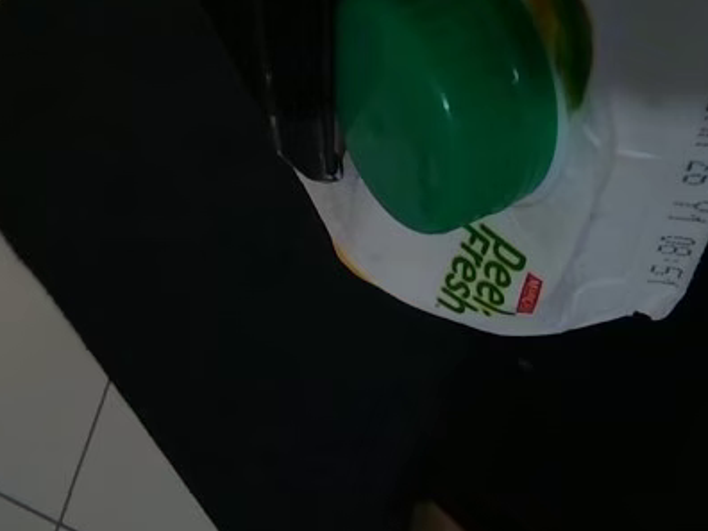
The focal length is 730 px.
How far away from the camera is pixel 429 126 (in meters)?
0.069

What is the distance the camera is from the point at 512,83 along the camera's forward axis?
0.068m

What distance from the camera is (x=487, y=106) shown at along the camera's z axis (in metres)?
0.068

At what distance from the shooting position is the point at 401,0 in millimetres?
67

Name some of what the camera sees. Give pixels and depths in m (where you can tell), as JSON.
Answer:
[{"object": "white juice carton", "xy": [653, 77]}, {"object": "green cap", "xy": [449, 92], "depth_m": 0.066}]

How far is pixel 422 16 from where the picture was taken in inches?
2.60
